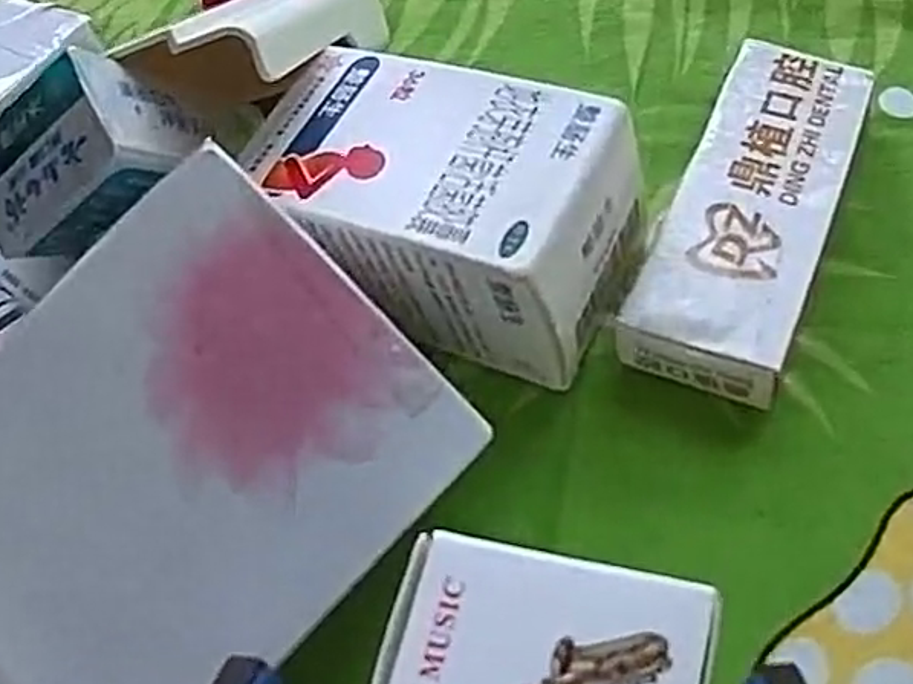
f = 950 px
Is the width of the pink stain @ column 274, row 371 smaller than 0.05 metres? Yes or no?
yes

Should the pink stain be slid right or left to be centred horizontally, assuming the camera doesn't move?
right

